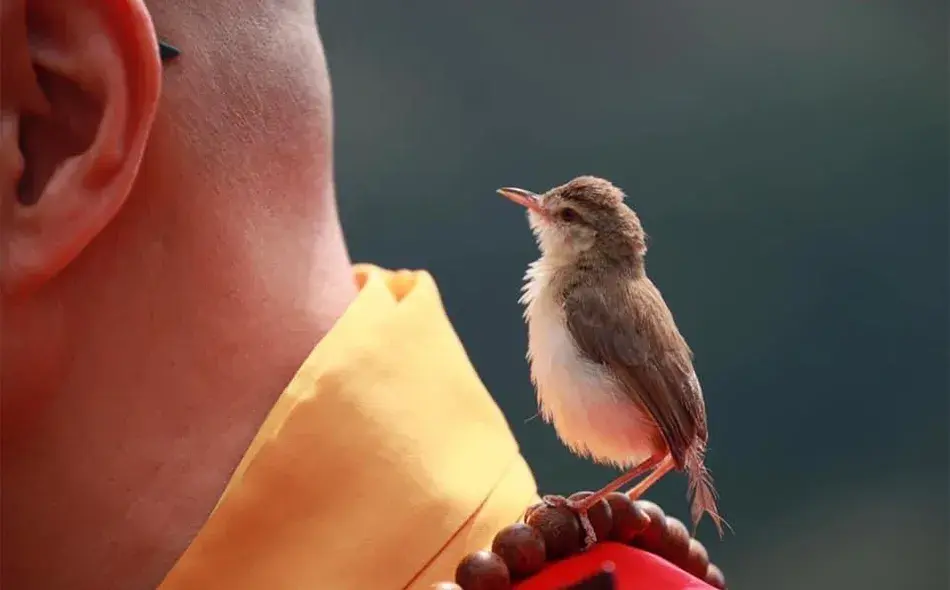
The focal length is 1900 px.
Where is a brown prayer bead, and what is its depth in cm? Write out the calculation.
Pixel: (557, 530)
Opposite edges: (539, 506), (573, 553)
Size in the image = √((573 − 539)² + (553 − 506)²) = 58 px
Real size ≈ 1.4 cm
Depth = focal length × real size / size in the image = 1900 × 1.4 / 58 = 45.9 cm
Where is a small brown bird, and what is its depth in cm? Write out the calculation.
Pixel: (609, 347)
Opposite edges: (558, 188), (693, 524)
Size in the image = √((693 − 558)² + (524 − 188)²) = 362 px
Real size ≈ 8.8 cm
Depth = focal length × real size / size in the image = 1900 × 8.8 / 362 = 46.2 cm
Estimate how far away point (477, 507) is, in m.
0.472
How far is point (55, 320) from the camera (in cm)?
45.1
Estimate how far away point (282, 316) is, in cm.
47.3
